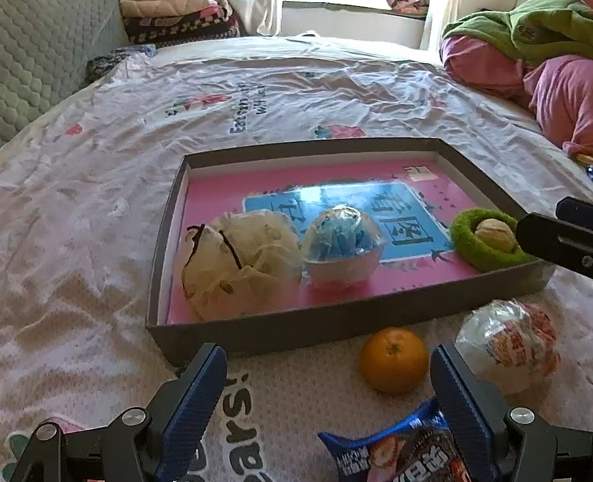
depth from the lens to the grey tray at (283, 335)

The depth is 0.186 meters.

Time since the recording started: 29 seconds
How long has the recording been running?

The recording has been running for 29 seconds.

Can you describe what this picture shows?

A shallow grey-rimmed tray with a pink base sits on a patterned bedsheet, holding a tied cream bag, a wrapped cup and a green ring, with more small items and dark gripper parts in front of it.

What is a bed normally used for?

Sleeping or resting

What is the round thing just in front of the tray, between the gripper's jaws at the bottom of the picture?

It is a small orange citrus fruit.

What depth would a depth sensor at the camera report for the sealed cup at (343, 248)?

The camera is 0.184 meters from the sealed cup at (343, 248).

